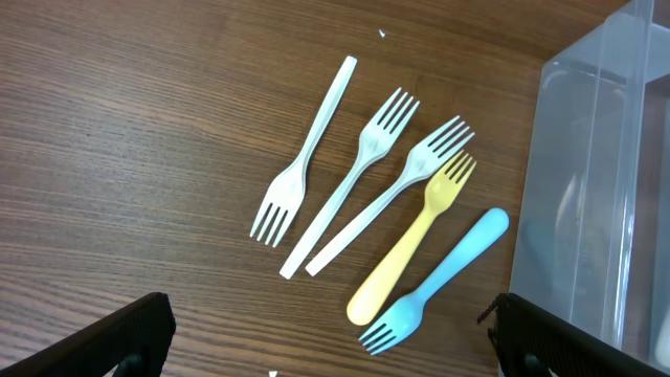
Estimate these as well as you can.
For the blue fork at (445, 273) to line up with the gripper, a person would need to move it in this view to the left.
As seen in the photo, from the yellow fork at (418, 230) the gripper is off to the left.
